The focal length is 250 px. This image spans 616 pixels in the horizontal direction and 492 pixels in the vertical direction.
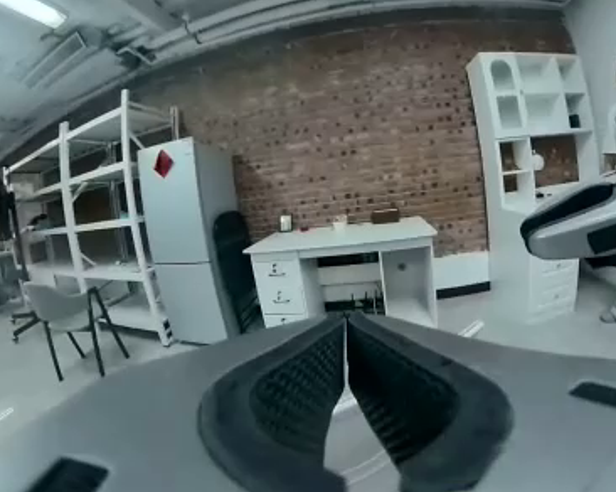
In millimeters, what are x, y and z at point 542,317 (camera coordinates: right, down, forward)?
(1492, 551, 1271)

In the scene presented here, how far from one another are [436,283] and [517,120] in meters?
1.41

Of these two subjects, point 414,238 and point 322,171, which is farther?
point 322,171

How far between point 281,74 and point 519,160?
2.03 meters

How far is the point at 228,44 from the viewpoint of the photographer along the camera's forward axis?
5.989ft

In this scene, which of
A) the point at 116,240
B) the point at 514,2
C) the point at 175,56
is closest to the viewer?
the point at 514,2

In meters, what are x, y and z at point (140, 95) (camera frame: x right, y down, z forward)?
(-1.801, -1.460, 2.130)

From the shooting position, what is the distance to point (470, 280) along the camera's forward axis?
1.89 m

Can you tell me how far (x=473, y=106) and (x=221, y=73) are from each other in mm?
2192

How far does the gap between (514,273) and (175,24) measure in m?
3.46

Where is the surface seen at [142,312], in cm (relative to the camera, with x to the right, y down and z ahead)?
(-147.6, 63.5, 214.0)

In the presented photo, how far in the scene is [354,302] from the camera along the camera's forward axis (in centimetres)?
212.0

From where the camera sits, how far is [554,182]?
151.4 centimetres

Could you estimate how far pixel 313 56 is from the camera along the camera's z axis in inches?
67.04

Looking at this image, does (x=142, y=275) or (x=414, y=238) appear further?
(x=142, y=275)

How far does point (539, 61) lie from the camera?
1081 mm

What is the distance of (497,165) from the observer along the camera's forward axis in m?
1.39

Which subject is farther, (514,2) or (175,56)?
(175,56)

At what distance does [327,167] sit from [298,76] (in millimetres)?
804

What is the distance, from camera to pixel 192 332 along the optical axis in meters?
1.88

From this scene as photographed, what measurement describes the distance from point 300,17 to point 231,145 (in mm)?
1212

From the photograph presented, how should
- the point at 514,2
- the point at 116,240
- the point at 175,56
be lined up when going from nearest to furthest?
the point at 514,2, the point at 175,56, the point at 116,240

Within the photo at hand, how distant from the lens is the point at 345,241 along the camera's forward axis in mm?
1522
